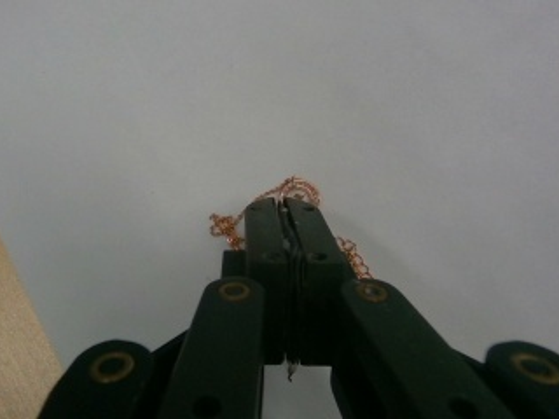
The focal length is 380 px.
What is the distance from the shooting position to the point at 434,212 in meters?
0.123

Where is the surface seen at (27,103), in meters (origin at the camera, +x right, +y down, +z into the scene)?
(-0.091, -0.038, 0.129)

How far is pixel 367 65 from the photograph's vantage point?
0.450ft

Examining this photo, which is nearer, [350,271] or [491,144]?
[350,271]

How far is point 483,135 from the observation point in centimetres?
13.1

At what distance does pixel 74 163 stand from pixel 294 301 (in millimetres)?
91

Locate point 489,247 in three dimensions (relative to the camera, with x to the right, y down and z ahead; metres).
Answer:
(0.064, 0.011, 0.121)

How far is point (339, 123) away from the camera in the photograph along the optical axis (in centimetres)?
13.0

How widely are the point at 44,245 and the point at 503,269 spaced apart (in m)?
0.142

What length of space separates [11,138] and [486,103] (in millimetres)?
164

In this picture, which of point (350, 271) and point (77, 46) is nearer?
point (350, 271)

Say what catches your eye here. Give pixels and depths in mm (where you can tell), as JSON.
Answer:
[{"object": "pale worktop mat", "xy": [402, 105], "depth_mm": 133}, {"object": "fine copper chain", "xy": [227, 227]}]

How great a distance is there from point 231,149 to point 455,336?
0.290 ft

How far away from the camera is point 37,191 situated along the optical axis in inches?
4.72

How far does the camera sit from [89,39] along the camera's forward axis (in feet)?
0.450

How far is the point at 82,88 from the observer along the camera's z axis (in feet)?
0.431

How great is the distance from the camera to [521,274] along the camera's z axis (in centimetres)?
11.9
